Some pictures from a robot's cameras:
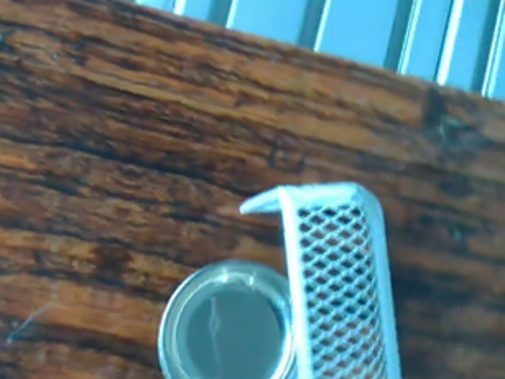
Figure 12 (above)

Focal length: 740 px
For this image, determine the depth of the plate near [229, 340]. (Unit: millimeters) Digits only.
301

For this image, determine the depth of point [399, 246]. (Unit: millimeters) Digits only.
329

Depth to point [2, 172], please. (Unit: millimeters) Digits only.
290

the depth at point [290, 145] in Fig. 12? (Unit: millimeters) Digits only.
322

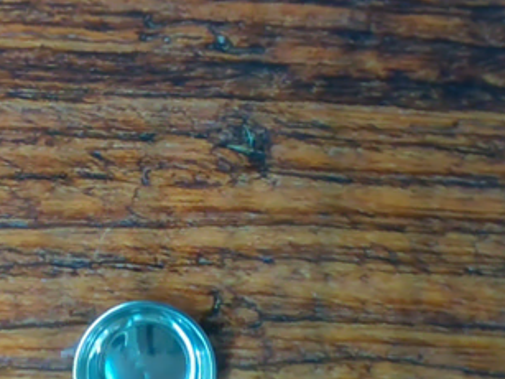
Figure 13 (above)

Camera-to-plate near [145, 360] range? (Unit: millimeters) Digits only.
326

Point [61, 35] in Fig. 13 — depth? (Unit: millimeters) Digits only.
323

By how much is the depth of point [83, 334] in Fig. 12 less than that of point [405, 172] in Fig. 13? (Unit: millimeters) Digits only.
54

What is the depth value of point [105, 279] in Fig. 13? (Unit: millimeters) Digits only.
328

